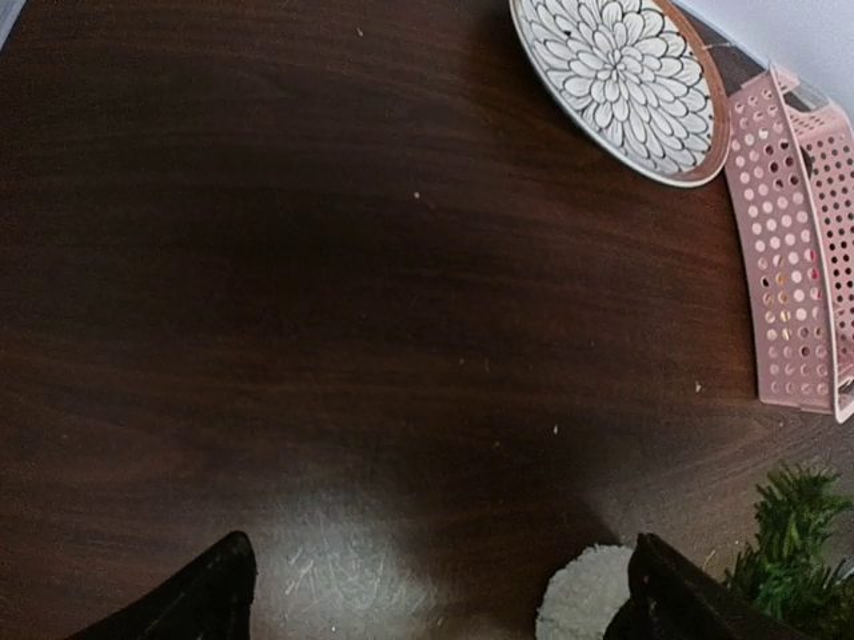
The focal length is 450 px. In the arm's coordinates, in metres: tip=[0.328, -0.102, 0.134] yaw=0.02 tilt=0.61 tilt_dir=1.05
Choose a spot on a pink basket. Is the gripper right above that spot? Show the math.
Pink basket: at (790, 166)
Spot straight below the gripper: (355, 464)
Offset right in the image ≈ 0.309 m
Offset up in the image ≈ 0.200 m
Image right, in the arm's axes = (cos(yaw), sin(yaw)) = (cos(0.02), sin(0.02)) = (1.000, 0.020)
Image up, in the arm's axes = (-sin(yaw), cos(yaw)) = (-0.020, 1.000)
Move = offset right × image right + offset up × image up = 0.309 × (1.000, 0.020) + 0.200 × (-0.020, 1.000) = (0.305, 0.206) m
Goal = tip + move = (0.328, -0.102) + (0.305, 0.206) = (0.633, 0.104) m
Distance to move = √(0.305² + 0.206²) = 0.368 m
Lined up (within 0.02 m)? 0.368 ≥ 0.02, so no
